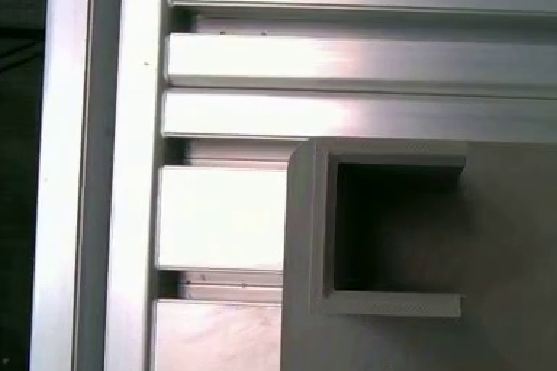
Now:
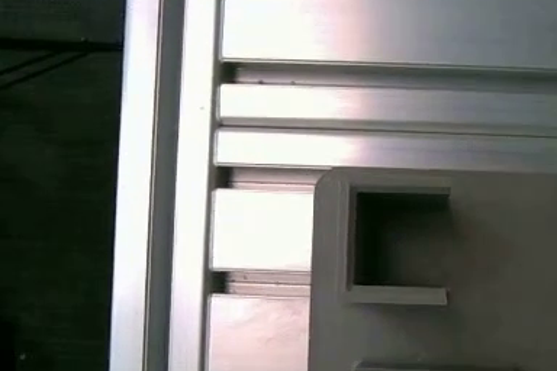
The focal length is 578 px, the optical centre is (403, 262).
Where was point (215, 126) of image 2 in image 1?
[163, 87]
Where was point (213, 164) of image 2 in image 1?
[161, 134]
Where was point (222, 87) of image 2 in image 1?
[172, 38]
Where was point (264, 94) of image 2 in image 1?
[225, 47]
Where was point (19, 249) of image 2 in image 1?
[1, 249]
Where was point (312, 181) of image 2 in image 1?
[285, 156]
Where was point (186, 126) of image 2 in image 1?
[126, 87]
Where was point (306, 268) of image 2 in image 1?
[279, 267]
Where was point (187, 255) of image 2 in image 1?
[128, 250]
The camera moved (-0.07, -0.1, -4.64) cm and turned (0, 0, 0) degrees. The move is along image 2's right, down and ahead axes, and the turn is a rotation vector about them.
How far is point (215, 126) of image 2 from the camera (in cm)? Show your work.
Same point in image 1: (163, 87)
Lens distortion: small
With the camera's turn undone = (163, 87) rotated by (0, 0, 0) degrees = (163, 87)
Disparity in x = 163 - 215 = -52 px
Pixels from centre = 163 - 403 = -240 px
Depth = (focal length * move right - pixels from centre * move ahead) / disparity = (578 * (-0.07) - (-240) * (-4.64)) / (-52) = (-40.46 - 1113.6) / (-52) = -1154.06 / (-52) = 22.2 cm
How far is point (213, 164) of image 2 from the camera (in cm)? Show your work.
Same point in image 1: (161, 134)
Lens distortion: small
With the camera's turn undone = (161, 134) rotated by (0, 0, 0) degrees = (161, 134)
Disparity in x = 161 - 213 = -52 px
Pixels from centre = 161 - 403 = -242 px
Depth = (focal length * move right - pixels from centre * move ahead) / disparity = (578 * (-0.07) - (-242) * (-4.64)) / (-52) = (-40.46 - 1122.88) / (-52) = -1163.34 / (-52) = 22.4 cm
